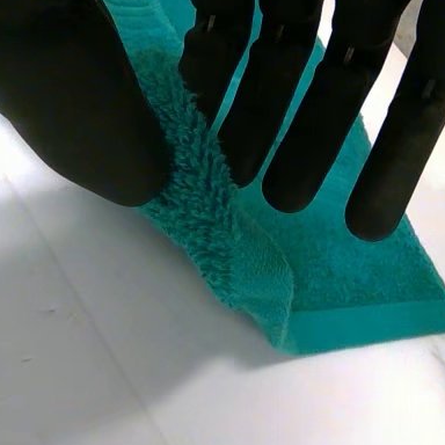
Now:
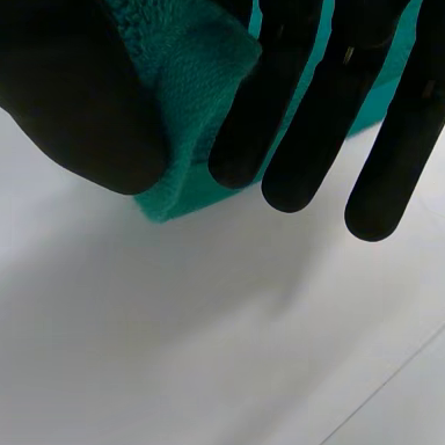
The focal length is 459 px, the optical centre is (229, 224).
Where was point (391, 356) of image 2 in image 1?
out of view
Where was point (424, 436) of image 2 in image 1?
out of view
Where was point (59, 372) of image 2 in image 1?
out of view
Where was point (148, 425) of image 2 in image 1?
out of view
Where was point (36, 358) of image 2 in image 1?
out of view
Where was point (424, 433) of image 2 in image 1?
out of view
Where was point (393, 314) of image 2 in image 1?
out of view
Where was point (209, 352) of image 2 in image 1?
out of view
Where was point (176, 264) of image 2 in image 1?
out of view
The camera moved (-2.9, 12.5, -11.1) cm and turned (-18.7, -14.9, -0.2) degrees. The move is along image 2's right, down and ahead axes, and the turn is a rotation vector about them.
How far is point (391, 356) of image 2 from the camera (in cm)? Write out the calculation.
In image 1: out of view, so can't triangulate
Depth ≈ 22.2 cm
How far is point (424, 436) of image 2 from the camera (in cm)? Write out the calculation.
In image 1: out of view, so can't triangulate
Depth ≈ 21.7 cm
